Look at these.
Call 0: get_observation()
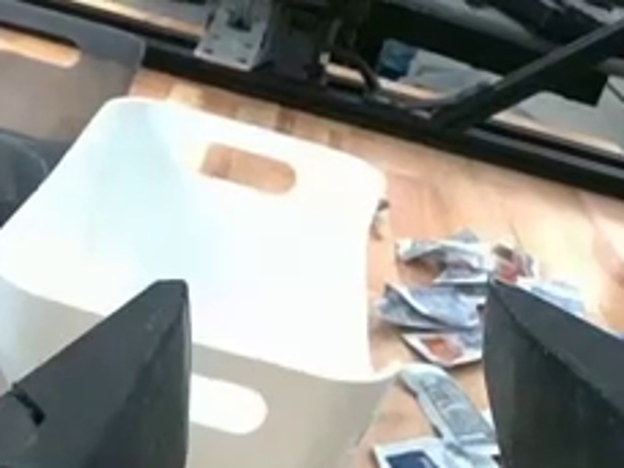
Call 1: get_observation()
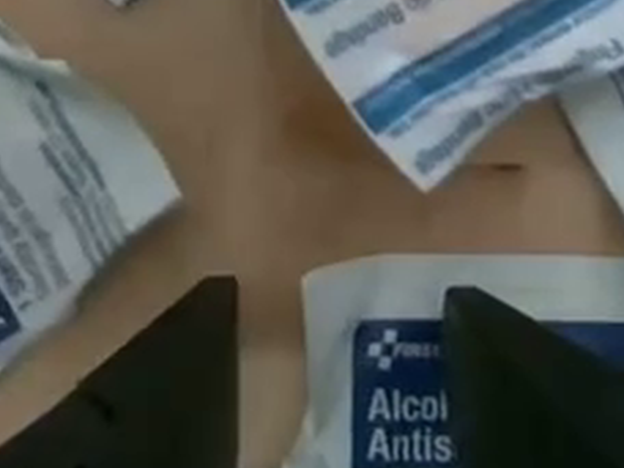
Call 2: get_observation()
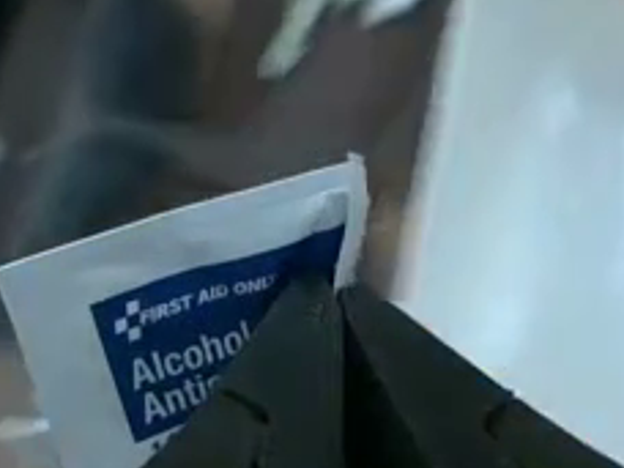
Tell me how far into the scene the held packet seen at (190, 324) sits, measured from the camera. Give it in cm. roughly 11.3 cm
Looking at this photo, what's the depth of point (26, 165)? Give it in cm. roughly 44.7 cm
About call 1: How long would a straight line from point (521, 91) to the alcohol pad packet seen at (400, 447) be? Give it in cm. roughly 4.5 cm
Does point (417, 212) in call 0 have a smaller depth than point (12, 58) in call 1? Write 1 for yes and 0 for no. 0
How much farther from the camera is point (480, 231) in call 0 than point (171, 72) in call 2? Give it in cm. 26.4 cm
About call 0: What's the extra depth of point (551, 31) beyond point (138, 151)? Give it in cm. roughly 59.2 cm
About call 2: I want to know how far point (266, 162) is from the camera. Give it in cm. roughly 38.8 cm
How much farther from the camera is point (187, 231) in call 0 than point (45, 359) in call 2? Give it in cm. 34.4 cm
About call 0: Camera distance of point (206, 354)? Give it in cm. roughly 29.2 cm
